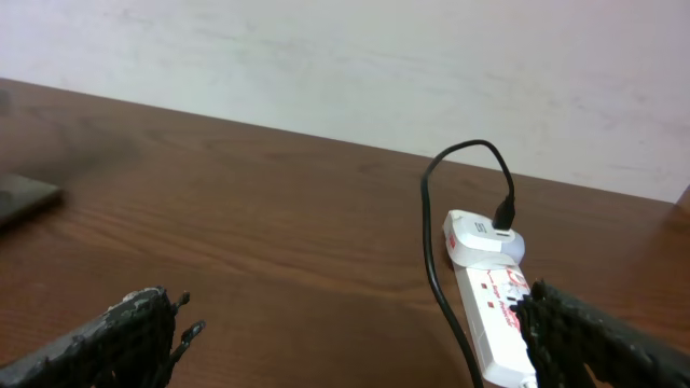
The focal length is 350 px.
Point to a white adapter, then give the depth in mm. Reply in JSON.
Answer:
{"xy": [474, 232], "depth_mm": 358}

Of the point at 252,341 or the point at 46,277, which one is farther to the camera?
the point at 46,277

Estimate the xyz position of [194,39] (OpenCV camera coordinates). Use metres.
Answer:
(-0.238, -0.248, 0.561)

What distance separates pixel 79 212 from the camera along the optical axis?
0.358 m

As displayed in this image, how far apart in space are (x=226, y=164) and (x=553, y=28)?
512 millimetres

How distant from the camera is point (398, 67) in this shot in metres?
0.555

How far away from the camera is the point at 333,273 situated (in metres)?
0.338

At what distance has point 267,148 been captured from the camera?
552mm

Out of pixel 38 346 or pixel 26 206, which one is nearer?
pixel 38 346

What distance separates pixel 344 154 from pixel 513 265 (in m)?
0.310

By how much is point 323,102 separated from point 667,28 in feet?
1.673

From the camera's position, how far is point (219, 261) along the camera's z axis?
0.329 metres

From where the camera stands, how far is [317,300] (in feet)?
1.006

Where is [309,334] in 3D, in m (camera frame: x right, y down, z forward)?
(-0.025, 0.113, 0.277)

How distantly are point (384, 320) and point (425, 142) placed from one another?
15.30 inches

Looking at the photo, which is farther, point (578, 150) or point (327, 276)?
point (578, 150)

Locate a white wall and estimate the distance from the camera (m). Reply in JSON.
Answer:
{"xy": [376, 65], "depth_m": 0.556}

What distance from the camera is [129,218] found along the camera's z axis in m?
0.363

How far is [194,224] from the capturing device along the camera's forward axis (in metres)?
0.370
